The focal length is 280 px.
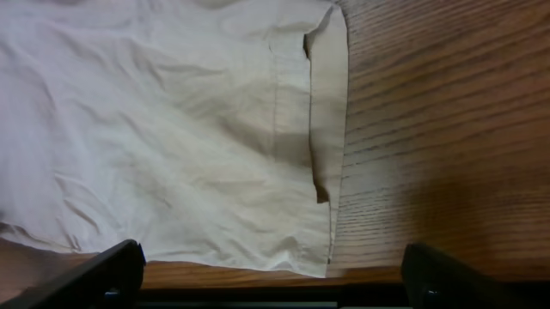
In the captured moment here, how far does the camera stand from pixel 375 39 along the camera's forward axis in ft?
0.613

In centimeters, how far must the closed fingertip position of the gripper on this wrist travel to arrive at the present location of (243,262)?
20.4

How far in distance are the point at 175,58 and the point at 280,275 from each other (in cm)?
23.3

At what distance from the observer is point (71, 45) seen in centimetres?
25.4

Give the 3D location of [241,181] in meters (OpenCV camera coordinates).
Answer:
(-0.028, 0.026, 0.260)

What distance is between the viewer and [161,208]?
11.80 inches

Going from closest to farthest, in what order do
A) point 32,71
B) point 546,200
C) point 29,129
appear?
1. point 546,200
2. point 32,71
3. point 29,129

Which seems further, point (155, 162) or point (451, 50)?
point (155, 162)

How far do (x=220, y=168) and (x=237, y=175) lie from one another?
18 millimetres

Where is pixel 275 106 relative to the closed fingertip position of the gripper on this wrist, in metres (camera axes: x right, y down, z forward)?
(0.003, -0.072, 0.130)

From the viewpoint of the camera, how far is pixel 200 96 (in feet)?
0.783

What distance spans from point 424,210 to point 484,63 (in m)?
0.115

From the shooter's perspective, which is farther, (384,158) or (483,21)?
(384,158)

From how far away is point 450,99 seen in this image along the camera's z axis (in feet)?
0.618

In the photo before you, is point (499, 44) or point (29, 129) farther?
point (29, 129)

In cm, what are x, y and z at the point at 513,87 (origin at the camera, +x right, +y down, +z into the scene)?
(15.4, -4.2, 17.6)

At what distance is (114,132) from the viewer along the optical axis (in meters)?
0.281

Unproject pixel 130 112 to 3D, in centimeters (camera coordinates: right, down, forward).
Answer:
(-13.6, -4.0, 26.6)

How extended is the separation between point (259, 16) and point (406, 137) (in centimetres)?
14.0

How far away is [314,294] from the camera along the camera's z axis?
28.3 centimetres

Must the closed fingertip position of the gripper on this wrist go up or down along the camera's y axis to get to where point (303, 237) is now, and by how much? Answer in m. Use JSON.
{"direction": "down", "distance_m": 0.043}

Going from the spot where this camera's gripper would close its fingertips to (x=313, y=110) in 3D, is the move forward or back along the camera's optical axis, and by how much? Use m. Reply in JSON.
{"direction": "forward", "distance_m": 0.122}

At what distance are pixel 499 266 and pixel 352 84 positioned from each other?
0.192 m

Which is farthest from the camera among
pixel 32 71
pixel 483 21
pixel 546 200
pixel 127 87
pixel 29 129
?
pixel 29 129

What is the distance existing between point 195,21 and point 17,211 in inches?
15.22

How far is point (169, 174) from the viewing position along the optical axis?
0.282 meters

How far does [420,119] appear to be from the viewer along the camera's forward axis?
19.9 cm
